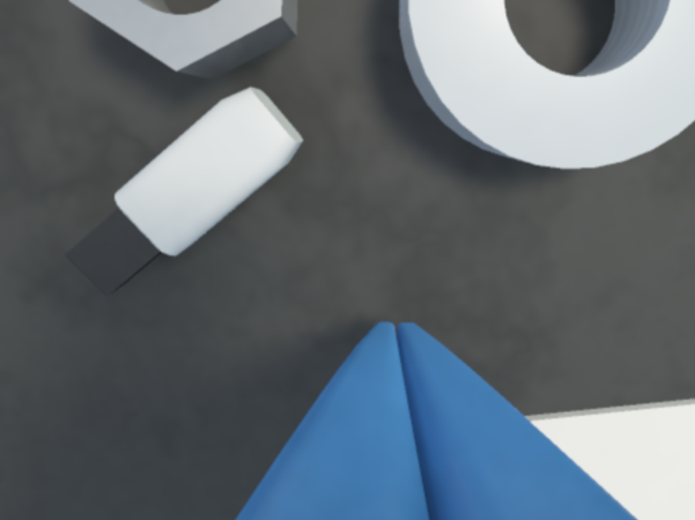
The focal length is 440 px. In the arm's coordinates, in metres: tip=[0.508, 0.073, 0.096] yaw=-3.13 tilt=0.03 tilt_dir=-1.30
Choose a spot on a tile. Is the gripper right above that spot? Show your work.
Tile: pixel (669, 472)
Spot straight below the gripper: (391, 331)
Error right in the image ≈ 0.078 m
Error up in the image ≈ -0.040 m
Image right, in the arm's axes = (cos(yaw), sin(yaw)) = (cos(-3.13), sin(-3.13)) = (-1.000, -0.012)
Image up, in the arm's axes = (-sin(yaw), cos(yaw)) = (0.012, -1.000)
Move = error right × image right + error up × image up = 0.078 × (-1.000, -0.012) + (-0.040) × (0.012, -1.000) = (-0.078, 0.039) m
Target = tip + move = (0.508, 0.073) + (-0.078, 0.039) = (0.430, 0.112) m
Length of the move = √((-0.078)² + 0.039²) = 0.087 m
Lined up (within 0.02 m)? 0.087 ≥ 0.02, so no
